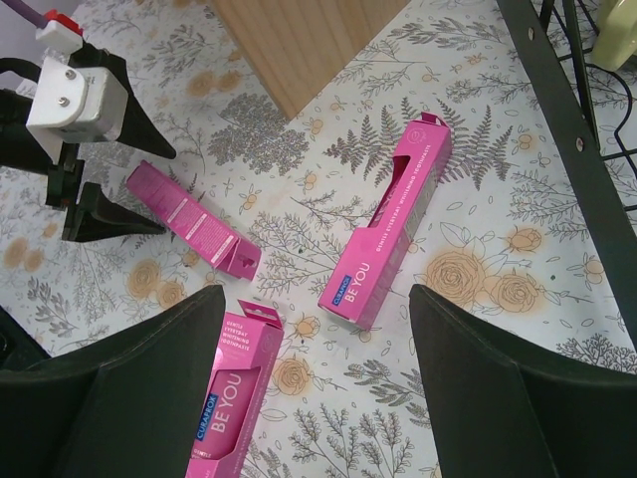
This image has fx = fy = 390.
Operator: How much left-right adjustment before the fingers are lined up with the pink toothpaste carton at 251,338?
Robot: 48 mm left
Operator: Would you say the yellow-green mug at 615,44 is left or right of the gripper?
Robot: Right
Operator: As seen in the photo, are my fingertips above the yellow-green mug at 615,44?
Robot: No
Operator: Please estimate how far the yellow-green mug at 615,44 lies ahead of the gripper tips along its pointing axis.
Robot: Approx. 162 mm
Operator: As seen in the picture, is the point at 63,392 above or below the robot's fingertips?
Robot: Below
